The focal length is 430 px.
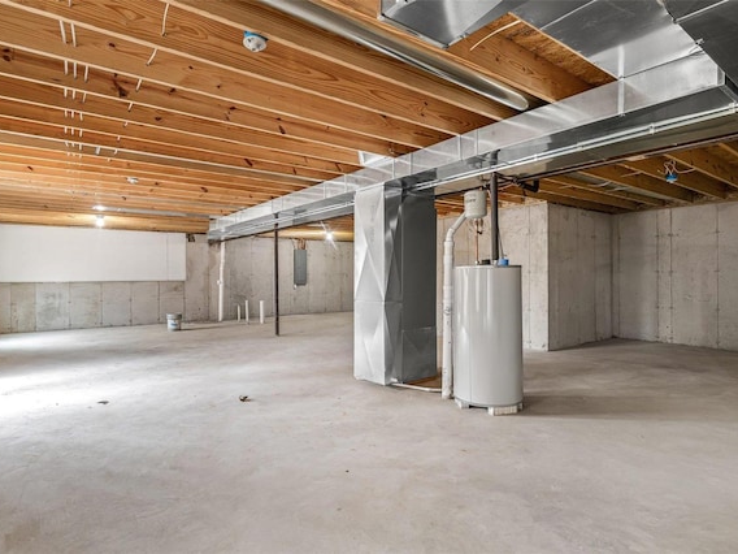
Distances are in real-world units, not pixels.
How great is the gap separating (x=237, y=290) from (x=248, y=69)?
30.3ft

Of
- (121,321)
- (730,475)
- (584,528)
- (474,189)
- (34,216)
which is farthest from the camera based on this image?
(121,321)

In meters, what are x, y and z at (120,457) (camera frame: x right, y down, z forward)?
(-1.55, 1.12, 2.59)

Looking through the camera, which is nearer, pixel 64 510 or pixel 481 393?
pixel 64 510

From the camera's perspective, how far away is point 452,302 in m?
3.92

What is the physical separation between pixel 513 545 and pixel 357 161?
338 cm

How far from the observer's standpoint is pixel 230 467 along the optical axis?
247 centimetres

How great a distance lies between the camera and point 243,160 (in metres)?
4.29

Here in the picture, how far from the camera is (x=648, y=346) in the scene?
662cm

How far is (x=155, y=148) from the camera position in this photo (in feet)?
12.5

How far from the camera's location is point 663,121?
103 inches

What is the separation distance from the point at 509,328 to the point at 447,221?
4851 mm

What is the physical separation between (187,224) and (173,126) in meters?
6.17

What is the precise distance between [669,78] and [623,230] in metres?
5.81

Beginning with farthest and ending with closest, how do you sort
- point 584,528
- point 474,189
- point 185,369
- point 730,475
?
point 185,369
point 474,189
point 730,475
point 584,528

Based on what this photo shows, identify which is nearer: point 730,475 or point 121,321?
point 730,475

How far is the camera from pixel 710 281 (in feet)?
21.4

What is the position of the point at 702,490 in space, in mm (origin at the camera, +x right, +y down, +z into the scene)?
(1730, 1112, 2276)

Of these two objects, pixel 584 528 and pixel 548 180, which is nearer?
pixel 584 528

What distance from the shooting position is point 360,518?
1973 mm

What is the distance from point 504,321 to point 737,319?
199 inches

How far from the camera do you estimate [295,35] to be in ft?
6.75

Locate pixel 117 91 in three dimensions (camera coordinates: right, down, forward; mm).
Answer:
(-1614, -1187, 2676)
